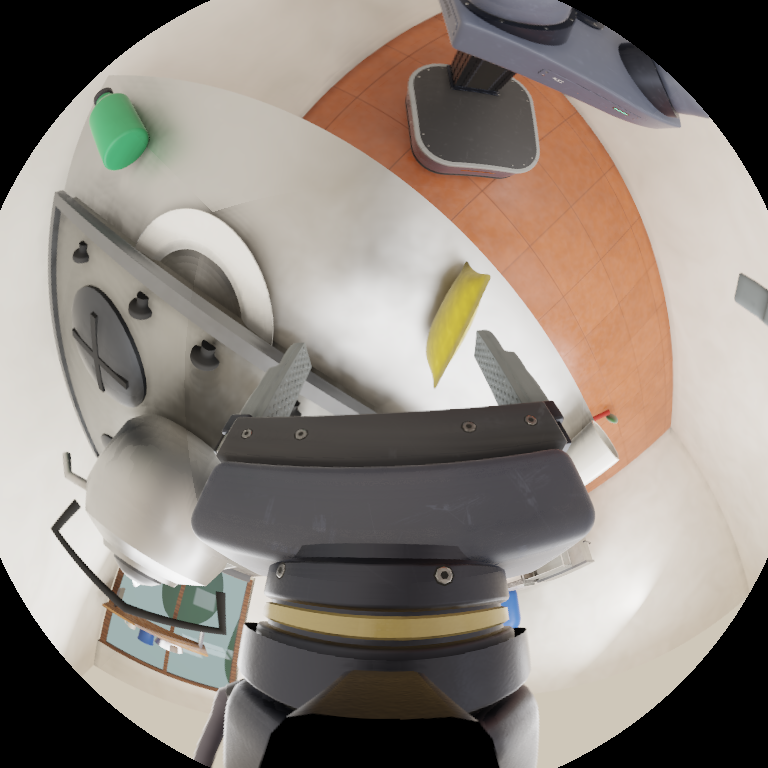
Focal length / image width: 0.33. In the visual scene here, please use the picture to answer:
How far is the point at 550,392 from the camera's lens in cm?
31.0

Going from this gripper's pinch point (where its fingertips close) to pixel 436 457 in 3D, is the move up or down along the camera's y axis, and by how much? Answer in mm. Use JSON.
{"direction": "down", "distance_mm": 42}

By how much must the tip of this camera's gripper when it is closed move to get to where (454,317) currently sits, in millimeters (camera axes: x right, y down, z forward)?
(54, -31, 36)

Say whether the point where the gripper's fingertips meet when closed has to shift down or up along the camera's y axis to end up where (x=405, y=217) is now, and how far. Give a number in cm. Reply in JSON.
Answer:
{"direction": "up", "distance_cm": 12.9}

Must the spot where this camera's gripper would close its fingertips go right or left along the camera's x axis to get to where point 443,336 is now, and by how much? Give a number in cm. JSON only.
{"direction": "right", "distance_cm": 4.7}

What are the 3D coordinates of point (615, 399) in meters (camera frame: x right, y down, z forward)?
(1.969, 0.132, 1.523)

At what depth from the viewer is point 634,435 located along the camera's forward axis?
1.826 metres

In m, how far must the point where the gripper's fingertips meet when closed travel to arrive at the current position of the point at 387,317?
0.106

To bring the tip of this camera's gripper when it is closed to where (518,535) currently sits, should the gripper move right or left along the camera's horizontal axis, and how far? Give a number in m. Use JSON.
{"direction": "right", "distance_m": 0.024}

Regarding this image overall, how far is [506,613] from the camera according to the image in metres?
0.034

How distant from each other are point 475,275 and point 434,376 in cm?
9.7

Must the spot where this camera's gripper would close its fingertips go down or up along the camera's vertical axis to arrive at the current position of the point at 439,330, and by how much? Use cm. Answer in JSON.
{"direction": "up", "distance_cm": 2.3}

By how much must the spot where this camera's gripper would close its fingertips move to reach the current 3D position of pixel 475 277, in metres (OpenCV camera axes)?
(0.068, -0.061, 0.018)

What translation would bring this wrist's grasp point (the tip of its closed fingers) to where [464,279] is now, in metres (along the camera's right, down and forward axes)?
(0.062, -0.063, 0.027)

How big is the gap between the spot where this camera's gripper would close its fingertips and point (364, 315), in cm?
10.9

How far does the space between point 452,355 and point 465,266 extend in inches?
3.63

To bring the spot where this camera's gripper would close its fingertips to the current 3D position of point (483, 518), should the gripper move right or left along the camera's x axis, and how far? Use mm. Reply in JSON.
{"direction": "right", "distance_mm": 17}

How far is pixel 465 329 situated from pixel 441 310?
36mm

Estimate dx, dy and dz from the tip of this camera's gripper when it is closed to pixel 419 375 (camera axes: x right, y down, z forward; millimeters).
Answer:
(38, 13, 138)

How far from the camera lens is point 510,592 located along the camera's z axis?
83.04 inches
